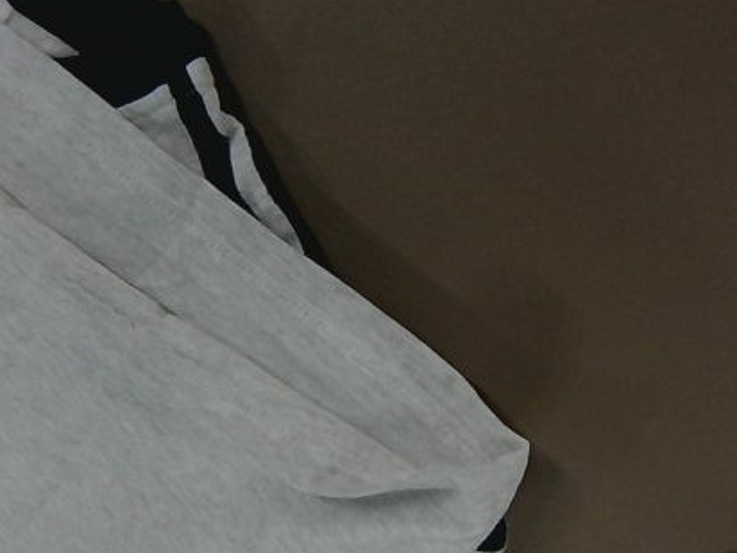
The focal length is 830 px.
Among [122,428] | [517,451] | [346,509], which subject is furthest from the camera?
[122,428]

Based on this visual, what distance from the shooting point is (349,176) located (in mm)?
287

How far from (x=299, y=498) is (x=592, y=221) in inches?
5.83

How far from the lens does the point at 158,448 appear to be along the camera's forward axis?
12.91 inches

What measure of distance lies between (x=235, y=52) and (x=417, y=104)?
67mm

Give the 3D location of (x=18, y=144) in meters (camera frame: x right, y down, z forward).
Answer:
(-0.130, -0.049, 0.325)

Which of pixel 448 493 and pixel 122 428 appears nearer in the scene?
pixel 448 493

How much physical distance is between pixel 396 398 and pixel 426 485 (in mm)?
34

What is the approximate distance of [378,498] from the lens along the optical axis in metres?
0.30

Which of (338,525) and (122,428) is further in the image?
(122,428)

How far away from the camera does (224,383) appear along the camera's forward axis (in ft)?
1.02

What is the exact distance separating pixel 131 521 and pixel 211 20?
0.646 feet

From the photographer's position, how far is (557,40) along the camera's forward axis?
0.26 metres

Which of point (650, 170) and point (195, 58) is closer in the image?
point (650, 170)

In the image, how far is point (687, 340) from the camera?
258 millimetres

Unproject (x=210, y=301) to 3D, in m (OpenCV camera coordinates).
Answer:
(-0.057, 0.009, 0.306)

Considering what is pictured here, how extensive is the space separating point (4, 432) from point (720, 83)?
0.998 feet

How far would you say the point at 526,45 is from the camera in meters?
0.26

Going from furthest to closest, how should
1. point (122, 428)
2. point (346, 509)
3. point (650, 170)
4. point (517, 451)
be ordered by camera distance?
1. point (122, 428)
2. point (346, 509)
3. point (517, 451)
4. point (650, 170)

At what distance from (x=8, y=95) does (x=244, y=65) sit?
0.10m

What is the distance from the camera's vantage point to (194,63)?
0.29m

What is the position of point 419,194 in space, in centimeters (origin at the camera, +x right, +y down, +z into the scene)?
(1.7, -2.8, 28.0)

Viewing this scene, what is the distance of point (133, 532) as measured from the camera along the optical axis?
341 millimetres
